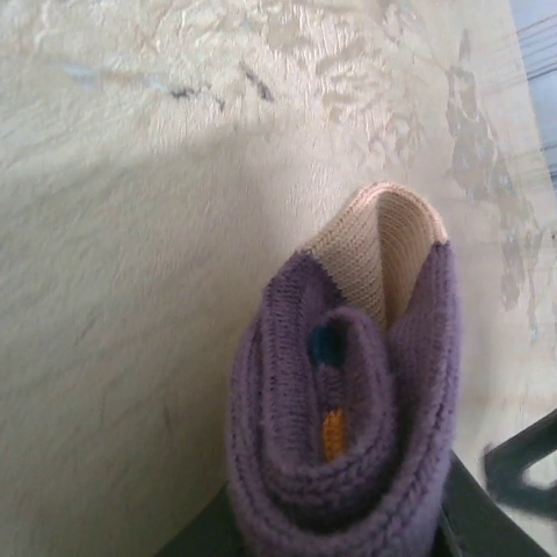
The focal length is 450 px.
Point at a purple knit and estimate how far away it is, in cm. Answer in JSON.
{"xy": [366, 504], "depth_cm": 5.9}
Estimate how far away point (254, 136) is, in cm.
11.9
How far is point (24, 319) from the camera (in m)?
0.072
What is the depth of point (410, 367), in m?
0.073
